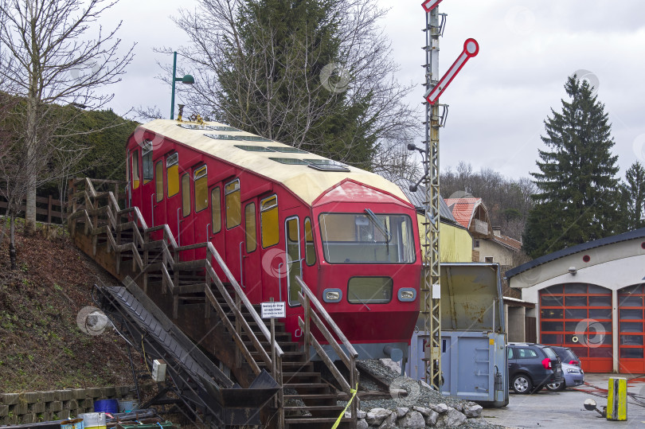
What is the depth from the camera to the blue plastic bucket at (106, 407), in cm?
1206.2
